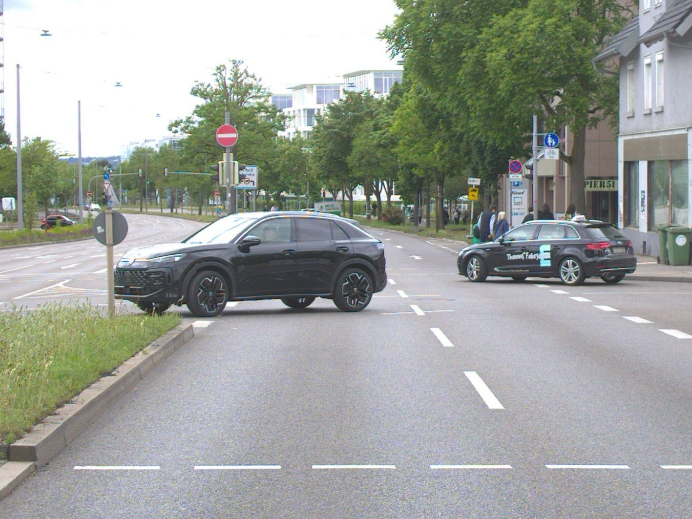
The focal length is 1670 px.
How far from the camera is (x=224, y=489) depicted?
9253mm

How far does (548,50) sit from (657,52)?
7747 millimetres

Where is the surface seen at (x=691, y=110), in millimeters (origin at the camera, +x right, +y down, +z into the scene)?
(9495, -4086, 45864)

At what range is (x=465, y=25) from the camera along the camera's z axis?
60.6 m

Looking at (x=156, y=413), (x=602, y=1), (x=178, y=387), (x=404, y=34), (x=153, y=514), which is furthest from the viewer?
(x=404, y=34)

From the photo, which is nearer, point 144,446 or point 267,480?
point 267,480

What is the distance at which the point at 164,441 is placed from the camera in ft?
36.8

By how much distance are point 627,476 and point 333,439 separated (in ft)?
7.54

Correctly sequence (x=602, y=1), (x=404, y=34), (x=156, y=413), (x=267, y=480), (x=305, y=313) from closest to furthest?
1. (x=267, y=480)
2. (x=156, y=413)
3. (x=305, y=313)
4. (x=602, y=1)
5. (x=404, y=34)

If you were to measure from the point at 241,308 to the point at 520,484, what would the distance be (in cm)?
1540

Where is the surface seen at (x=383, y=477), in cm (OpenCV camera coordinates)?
(22, 127, 978)

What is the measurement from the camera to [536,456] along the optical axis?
1075cm

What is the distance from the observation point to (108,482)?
9.56 metres

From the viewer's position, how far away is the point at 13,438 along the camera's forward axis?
10081mm

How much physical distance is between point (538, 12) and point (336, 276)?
35480 millimetres

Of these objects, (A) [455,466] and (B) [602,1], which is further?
(B) [602,1]

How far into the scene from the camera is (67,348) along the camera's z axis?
48.2 feet

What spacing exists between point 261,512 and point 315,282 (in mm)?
16879

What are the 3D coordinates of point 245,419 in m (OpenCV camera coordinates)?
(-0.75, 1.18, 12.48)

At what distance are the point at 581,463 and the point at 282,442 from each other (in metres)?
2.14

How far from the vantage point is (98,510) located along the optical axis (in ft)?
28.7

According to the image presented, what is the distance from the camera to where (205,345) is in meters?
18.9

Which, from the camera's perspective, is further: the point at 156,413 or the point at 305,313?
the point at 305,313
